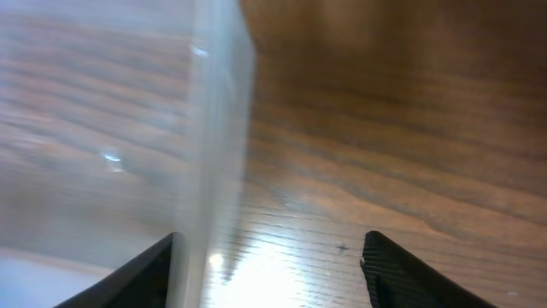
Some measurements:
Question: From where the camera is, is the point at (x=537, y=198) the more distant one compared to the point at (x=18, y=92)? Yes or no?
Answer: no

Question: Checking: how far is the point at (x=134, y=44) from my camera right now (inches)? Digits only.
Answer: 6.4

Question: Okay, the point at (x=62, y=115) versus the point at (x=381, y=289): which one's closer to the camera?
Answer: point at (x=381, y=289)

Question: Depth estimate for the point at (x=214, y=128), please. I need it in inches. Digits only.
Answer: 6.4

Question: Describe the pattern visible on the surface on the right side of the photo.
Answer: It has a streaky wood grain in lighter and darker brown.

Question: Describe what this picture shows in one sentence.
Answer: A blurry, pale, shiny object with a rounded edge fills the left side above a brown wooden surface, with two dark gripper fingertips at the bottom.

